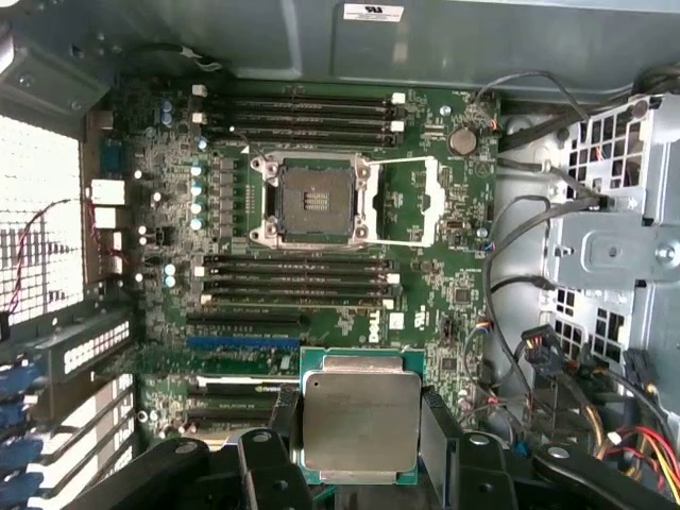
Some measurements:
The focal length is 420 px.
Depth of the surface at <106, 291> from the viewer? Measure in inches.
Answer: 12.7
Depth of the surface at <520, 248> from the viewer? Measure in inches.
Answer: 14.1
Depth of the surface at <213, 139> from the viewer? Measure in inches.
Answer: 12.9
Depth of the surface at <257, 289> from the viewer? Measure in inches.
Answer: 13.3
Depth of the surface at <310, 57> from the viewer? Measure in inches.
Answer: 11.1
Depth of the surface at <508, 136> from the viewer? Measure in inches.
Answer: 13.6
